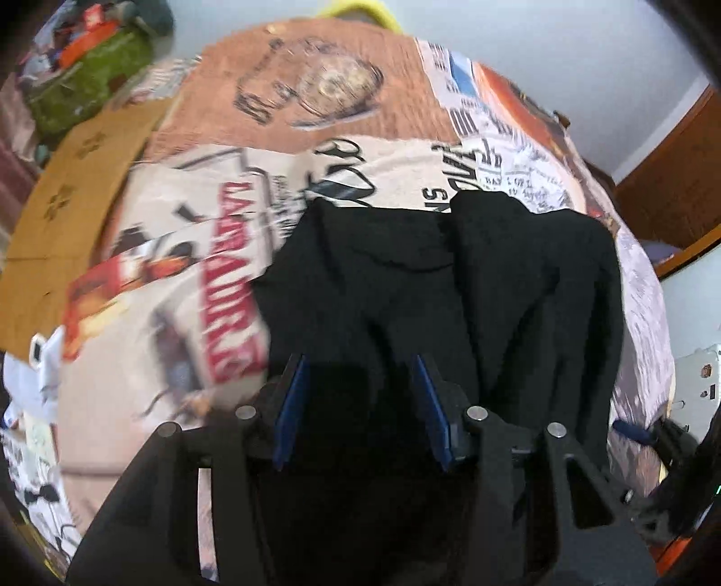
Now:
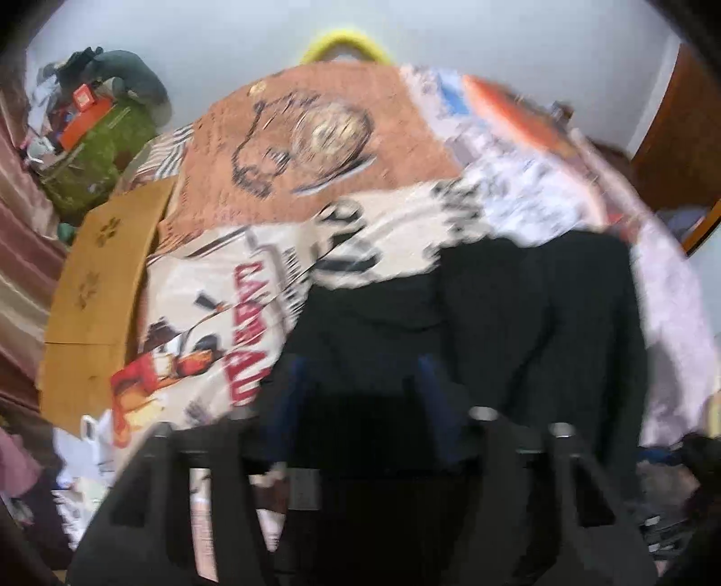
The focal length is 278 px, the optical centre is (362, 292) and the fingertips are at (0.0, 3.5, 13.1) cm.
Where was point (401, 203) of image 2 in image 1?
[401, 149]
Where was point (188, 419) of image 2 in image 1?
[150, 324]
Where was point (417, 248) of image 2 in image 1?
[414, 188]
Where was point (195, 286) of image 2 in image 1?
[178, 195]
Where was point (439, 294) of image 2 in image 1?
[443, 239]
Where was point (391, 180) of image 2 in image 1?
[391, 132]
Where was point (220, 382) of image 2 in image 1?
[192, 286]
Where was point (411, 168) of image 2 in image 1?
[412, 126]
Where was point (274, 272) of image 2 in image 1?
[263, 193]
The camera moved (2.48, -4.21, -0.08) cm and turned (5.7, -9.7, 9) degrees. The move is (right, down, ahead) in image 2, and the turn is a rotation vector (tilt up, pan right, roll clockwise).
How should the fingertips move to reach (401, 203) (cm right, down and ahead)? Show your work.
Same point in image 1: (401, 149)
Lens distortion: too large to triangulate
Estimated depth ≈ 27.8 cm
Right of the camera ≈ 4.1 cm
Down from the camera ≈ -9.4 cm
From the fingertips = (right, down, depth) − fingertips = (4.1, -9.4, 27.8) − (0.0, 3.5, 13.1) = (4.1, -12.9, 14.7) cm
Between the fingers? no
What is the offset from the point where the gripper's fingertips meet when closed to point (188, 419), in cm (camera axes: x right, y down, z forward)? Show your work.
Same point in image 1: (150, 324)
Lens distortion: too large to triangulate
Estimated depth ≈ 17.5 cm
Right of the camera ≈ -14.1 cm
Down from the camera ≈ 10.3 cm
From the fingertips = (right, down, depth) − fingertips = (-14.1, 10.3, 17.5) − (0.0, 3.5, 13.1) = (-14.1, 6.8, 4.4) cm
Between the fingers? no
